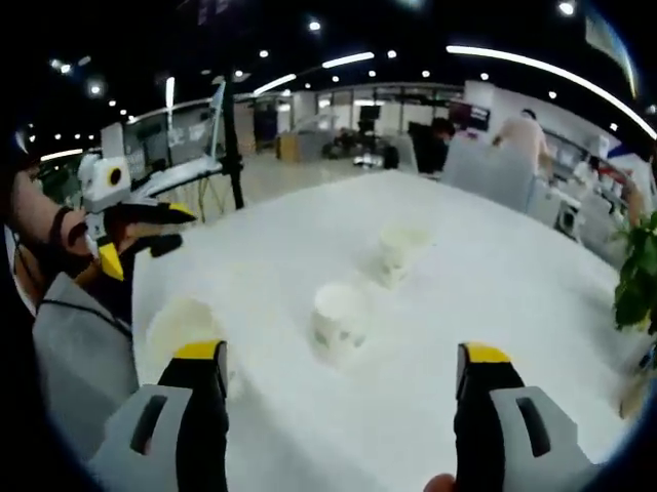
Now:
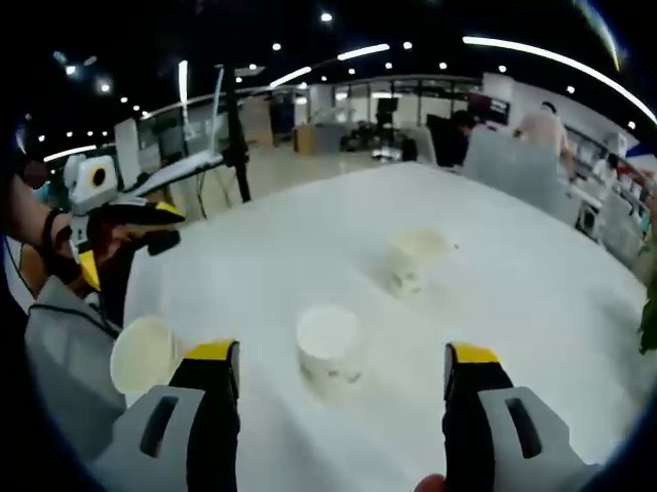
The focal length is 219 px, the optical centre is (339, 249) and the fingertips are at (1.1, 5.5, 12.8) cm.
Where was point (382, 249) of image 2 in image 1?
[371, 245]
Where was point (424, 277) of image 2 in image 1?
[409, 267]
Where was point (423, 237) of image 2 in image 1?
[409, 232]
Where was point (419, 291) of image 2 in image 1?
[405, 278]
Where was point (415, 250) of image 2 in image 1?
[401, 242]
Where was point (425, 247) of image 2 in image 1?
[411, 240]
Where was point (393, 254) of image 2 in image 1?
[382, 248]
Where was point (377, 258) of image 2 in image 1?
[367, 253]
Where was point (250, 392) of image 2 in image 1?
[261, 369]
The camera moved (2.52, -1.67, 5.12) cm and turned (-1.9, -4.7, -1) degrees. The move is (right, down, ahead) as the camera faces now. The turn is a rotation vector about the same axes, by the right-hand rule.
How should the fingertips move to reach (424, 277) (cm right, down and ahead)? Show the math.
Match in image 1: (409, 267)
Lens distortion: too large to triangulate
Estimated depth ≈ 24.6 cm
Right of the camera ≈ 10.1 cm
Down from the camera ≈ 3.3 cm
Offset = (right, down, depth) - fingertips = (10.1, 3.3, 24.6) - (1.1, 5.5, 12.8) = (9.0, -2.2, 11.8) cm
Would the fingertips close on that exact spot? no
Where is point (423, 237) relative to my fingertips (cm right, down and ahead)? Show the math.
Match in image 1: (409, 232)
Lens distortion: too large to triangulate
Estimated depth ≈ 25.8 cm
Right of the camera ≈ 10.5 cm
Down from the camera ≈ -1.6 cm
Offset = (right, down, depth) - fingertips = (10.5, -1.6, 25.8) - (1.1, 5.5, 12.8) = (9.4, -7.1, 13.0) cm
Would the fingertips close on that exact spot? no
